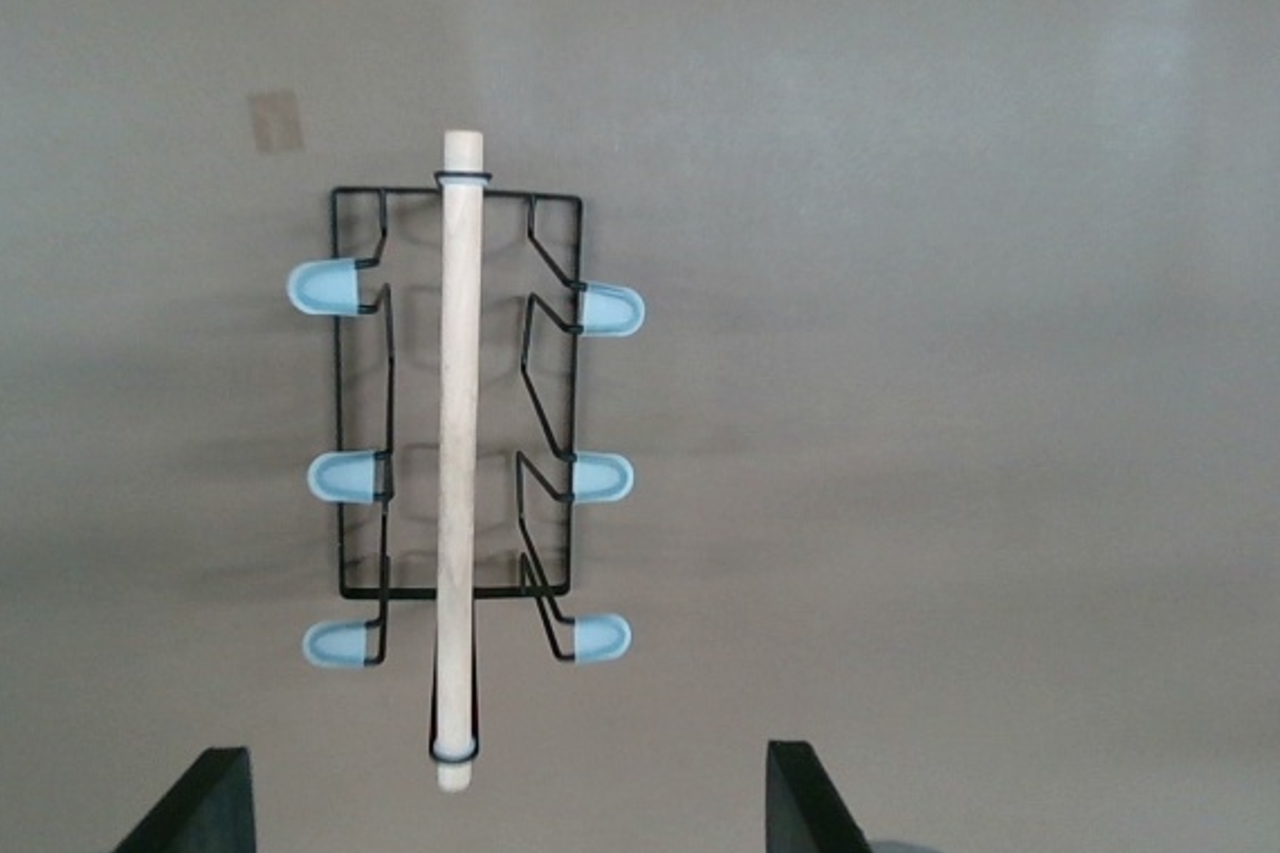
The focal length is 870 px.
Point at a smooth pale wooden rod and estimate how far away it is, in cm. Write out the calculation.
Location: (452, 459)
Edge pixels: (457, 791), (463, 131)
Apparent size = sqrt((463 - 457)**2 + (791 - 131)**2) = 660 px
Actual size ~ 25.1 cm
Distance from the camera = focal length * actual size / apparent size = 870 * 25.1 / 660 = 33.1 cm
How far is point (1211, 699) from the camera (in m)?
0.59
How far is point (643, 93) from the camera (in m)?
0.46
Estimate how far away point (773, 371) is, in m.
0.50
